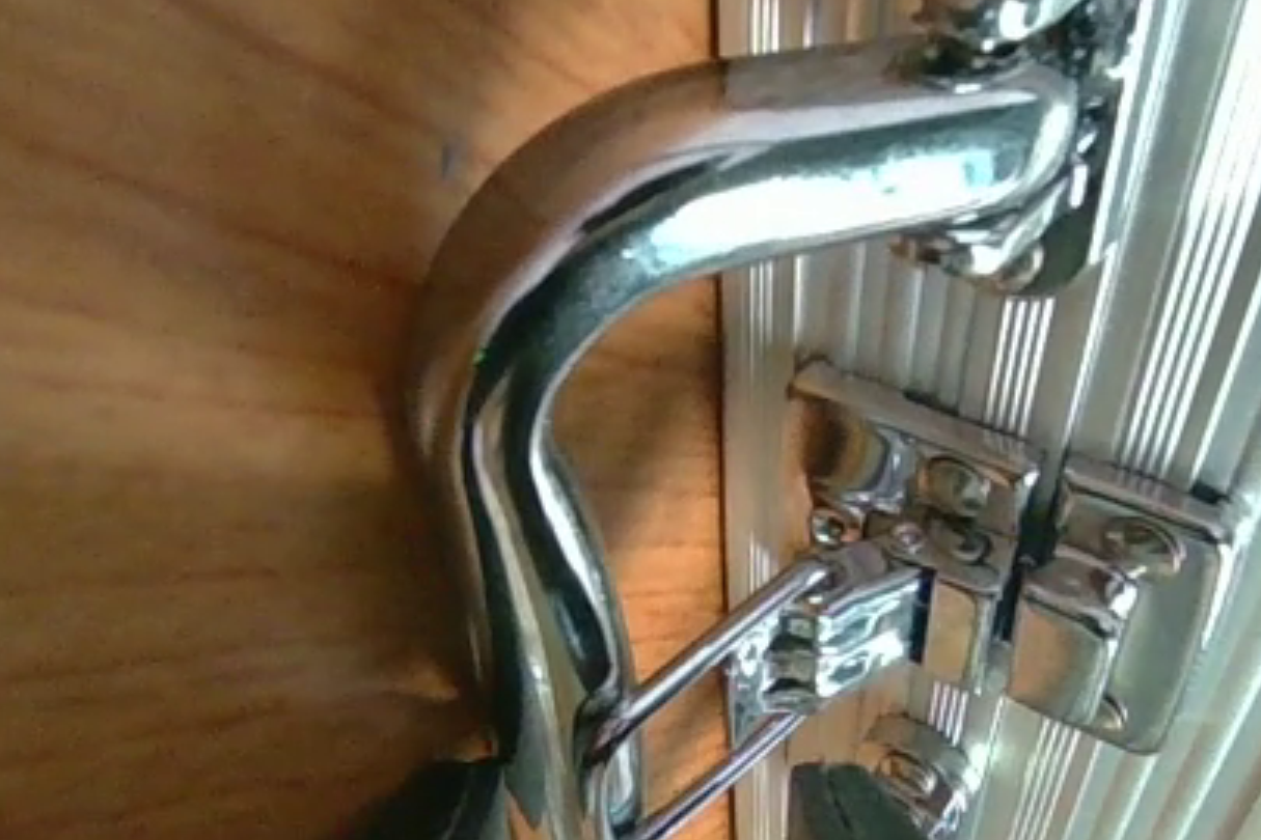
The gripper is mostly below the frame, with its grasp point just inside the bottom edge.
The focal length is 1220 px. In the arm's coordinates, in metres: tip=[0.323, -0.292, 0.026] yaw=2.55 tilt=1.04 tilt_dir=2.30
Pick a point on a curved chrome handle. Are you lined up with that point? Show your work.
Curved chrome handle: at (698, 172)
Spot straight below the gripper: (628, 825)
Error right in the image: about 0.001 m
Error up in the image: about 0.057 m
Image right, in the arm's axes = (cos(yaw), sin(yaw)) = (cos(2.55), sin(2.55)) = (-0.830, 0.558)
Image up, in the arm's axes = (-sin(yaw), cos(yaw)) = (-0.558, -0.830)
Move = error right * image right + error up * image up = 0.001 * (-0.830, 0.558) + 0.057 * (-0.558, -0.830) = (-0.033, -0.047) m
Goal = tip + move = (0.323, -0.292) + (-0.033, -0.047) = (0.290, -0.339) m
Length of the move = sqrt((-0.033)^2 + (-0.047)^2) = 0.057 m
Lined up (within 0.02 m)? 0.057 >= 0.02, so no
